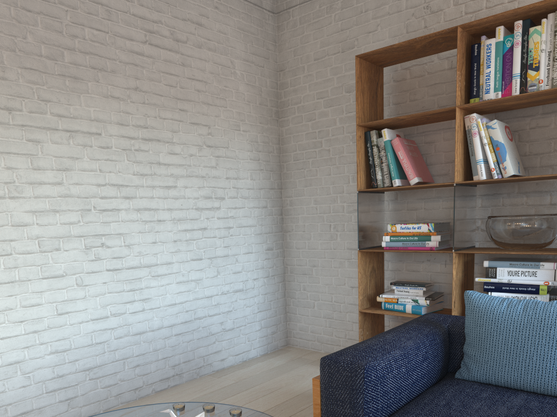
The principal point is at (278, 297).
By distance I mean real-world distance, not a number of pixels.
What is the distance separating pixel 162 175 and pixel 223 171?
0.56 metres

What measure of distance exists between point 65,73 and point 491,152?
2441 mm

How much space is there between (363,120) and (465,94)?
0.66 meters

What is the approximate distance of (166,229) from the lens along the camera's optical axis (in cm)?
326

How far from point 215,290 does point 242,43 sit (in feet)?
6.27

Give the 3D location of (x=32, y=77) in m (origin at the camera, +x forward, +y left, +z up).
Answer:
(2.53, 1.32, 1.17)

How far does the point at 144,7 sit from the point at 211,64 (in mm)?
587

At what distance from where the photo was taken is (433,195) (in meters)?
3.27

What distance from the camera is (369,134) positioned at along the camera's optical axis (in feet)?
10.4

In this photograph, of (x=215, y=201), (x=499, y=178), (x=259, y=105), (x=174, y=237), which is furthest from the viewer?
(x=259, y=105)

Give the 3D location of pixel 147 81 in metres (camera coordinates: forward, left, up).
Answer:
(3.06, 0.84, 1.39)

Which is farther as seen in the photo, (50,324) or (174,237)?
(174,237)

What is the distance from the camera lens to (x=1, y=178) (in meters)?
2.46

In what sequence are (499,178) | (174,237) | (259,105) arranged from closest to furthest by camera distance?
(499,178), (174,237), (259,105)

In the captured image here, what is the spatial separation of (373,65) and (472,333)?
6.77ft

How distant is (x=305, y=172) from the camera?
3951 mm

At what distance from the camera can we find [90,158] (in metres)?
2.81

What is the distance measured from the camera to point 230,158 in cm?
365

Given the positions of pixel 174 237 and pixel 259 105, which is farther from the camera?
pixel 259 105

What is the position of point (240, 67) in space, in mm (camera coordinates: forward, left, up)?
(3650, 295, 1767)

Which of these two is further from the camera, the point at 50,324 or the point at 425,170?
the point at 425,170

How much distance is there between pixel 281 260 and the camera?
13.8ft

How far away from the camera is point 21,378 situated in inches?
103
